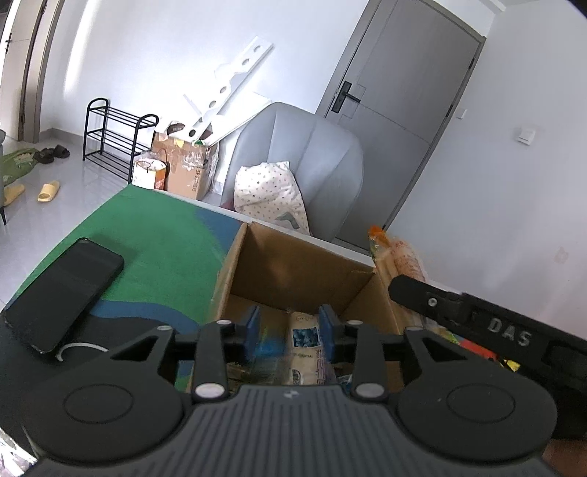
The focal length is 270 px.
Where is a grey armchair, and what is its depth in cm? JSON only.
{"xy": [325, 156], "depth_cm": 96.5}
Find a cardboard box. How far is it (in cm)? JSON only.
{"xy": [190, 163], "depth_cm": 155.2}
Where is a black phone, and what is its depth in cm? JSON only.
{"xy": [86, 269], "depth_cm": 24.0}
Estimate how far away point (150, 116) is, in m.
1.451
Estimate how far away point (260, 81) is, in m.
1.546
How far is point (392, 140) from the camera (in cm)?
171.6
